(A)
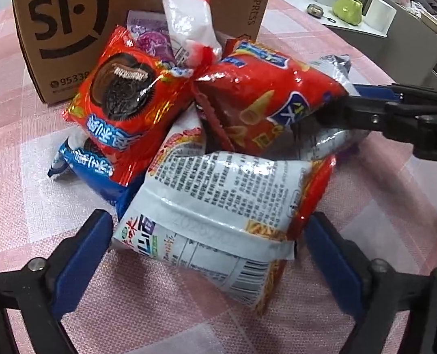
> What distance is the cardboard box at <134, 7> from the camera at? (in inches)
6.3
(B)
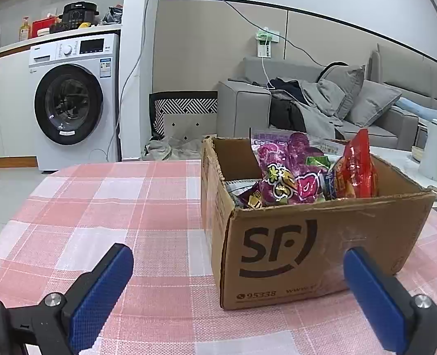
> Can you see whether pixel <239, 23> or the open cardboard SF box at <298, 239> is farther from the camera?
pixel <239, 23>
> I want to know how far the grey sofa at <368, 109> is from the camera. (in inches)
82.1
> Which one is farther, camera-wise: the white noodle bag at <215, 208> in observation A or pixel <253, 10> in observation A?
pixel <253, 10> in observation A
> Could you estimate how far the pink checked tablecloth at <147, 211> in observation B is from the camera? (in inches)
17.2
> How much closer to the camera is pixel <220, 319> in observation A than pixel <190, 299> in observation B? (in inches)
5.0
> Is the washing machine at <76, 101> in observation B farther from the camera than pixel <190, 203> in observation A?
yep
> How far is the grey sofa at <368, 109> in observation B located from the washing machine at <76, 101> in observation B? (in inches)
101.0
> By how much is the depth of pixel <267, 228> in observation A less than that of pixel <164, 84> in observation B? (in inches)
90.9
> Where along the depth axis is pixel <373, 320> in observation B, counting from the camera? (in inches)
2.9
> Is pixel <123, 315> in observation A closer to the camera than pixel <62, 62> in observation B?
yep
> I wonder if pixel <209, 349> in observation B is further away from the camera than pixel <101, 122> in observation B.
nope
